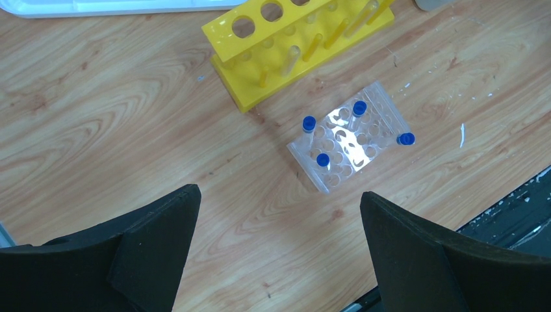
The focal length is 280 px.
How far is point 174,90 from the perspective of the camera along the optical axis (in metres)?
0.344

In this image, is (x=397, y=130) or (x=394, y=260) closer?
(x=394, y=260)

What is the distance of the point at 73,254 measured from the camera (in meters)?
0.060

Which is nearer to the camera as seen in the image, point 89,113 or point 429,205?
point 89,113

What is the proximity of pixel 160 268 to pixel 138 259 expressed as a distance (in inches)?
0.73

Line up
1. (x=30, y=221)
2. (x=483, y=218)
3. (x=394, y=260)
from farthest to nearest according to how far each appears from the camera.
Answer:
(x=483, y=218), (x=30, y=221), (x=394, y=260)

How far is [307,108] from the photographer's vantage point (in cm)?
36.4

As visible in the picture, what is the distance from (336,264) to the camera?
374 mm

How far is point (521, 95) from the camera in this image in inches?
15.71

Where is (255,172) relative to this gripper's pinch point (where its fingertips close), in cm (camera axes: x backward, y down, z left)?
(-20.9, -0.1, 3.1)

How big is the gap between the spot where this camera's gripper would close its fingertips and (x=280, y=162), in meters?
0.213

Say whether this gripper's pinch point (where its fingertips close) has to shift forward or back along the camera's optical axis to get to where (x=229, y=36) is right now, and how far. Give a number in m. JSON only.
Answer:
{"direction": "forward", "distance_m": 0.112}

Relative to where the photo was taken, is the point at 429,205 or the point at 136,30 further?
the point at 429,205

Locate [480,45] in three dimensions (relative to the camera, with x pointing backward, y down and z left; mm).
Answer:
(-390, -160, -282)

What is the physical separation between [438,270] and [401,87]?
35.0cm

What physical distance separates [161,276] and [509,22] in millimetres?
527

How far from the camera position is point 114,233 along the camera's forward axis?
3.22 inches

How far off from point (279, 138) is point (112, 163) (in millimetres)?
206

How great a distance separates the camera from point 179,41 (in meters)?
0.343

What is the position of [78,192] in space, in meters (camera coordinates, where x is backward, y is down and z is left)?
(-0.334, 0.041, 0.242)

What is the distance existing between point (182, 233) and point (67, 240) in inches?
2.10

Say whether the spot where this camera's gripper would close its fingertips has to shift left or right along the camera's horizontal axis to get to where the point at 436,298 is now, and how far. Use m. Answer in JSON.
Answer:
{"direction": "right", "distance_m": 0.044}

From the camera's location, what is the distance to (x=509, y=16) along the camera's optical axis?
1.292 ft

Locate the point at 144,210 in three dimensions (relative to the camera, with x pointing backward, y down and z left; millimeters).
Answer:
(-105, 20, 51)

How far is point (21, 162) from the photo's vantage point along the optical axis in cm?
32.5

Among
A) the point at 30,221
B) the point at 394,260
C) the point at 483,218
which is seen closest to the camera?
the point at 394,260

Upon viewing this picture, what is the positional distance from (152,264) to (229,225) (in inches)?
10.40
